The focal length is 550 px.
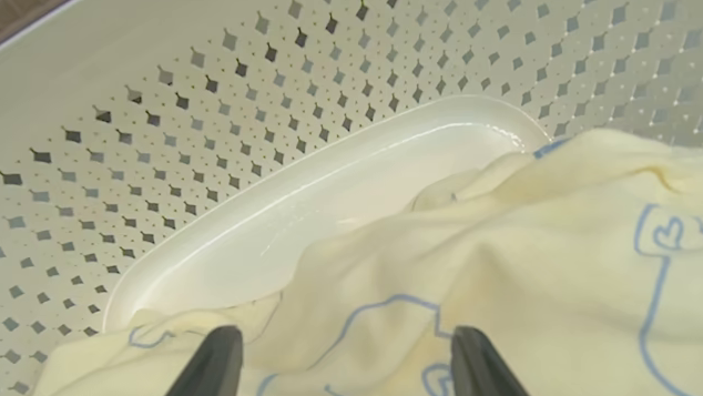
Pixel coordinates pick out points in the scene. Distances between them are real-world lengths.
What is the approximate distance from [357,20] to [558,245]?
0.113m

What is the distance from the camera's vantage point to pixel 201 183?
0.784ft

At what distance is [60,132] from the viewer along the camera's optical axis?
0.182 m

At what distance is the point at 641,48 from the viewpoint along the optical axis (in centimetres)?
17.6

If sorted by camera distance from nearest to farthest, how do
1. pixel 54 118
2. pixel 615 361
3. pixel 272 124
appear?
1. pixel 615 361
2. pixel 54 118
3. pixel 272 124

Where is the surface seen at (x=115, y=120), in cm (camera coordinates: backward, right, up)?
(-19.0, -8.0, 2.6)

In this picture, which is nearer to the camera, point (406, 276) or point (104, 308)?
point (406, 276)

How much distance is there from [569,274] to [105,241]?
0.183 meters

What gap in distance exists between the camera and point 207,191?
0.244m

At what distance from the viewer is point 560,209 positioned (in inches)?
5.38

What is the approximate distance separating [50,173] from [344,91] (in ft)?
0.373

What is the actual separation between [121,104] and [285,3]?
2.51 inches

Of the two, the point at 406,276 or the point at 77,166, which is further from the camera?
the point at 77,166

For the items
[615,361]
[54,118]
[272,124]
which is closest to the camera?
[615,361]

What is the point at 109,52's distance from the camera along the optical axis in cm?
17.0

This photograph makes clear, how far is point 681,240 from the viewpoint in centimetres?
13.0

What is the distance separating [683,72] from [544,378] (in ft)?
0.344

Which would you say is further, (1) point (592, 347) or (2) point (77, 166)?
(2) point (77, 166)

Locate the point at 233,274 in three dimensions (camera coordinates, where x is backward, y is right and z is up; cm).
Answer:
(-25.0, -5.4, -3.6)

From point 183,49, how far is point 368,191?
0.348 ft

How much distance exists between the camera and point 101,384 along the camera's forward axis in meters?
0.163

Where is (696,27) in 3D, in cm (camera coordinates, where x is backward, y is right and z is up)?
(-15.9, 9.7, 4.8)

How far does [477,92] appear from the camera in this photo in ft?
0.760
